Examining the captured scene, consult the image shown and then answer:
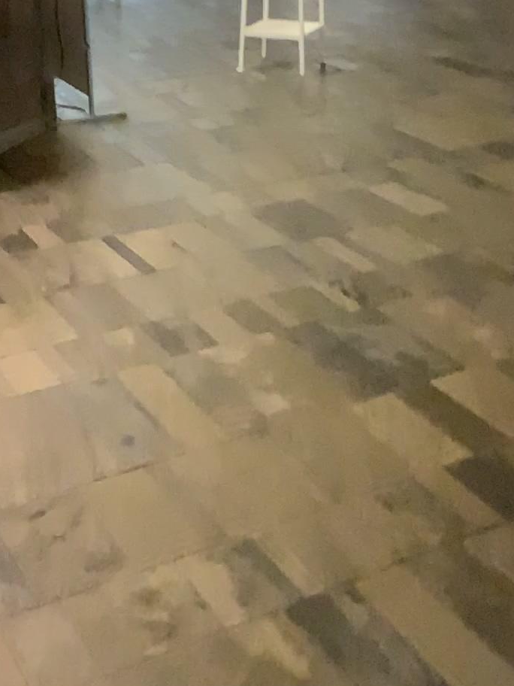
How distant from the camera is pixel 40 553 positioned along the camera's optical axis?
10.6 feet

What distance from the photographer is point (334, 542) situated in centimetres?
323

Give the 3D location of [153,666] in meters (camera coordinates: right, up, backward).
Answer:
(-0.23, -0.72, -2.83)

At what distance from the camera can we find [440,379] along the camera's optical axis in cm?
405

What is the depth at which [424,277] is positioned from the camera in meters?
4.83

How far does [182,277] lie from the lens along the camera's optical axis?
487 centimetres

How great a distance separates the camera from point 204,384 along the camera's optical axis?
4.04 meters

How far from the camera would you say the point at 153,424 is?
12.5 ft

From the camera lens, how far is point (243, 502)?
3.41m

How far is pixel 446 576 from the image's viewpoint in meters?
3.09
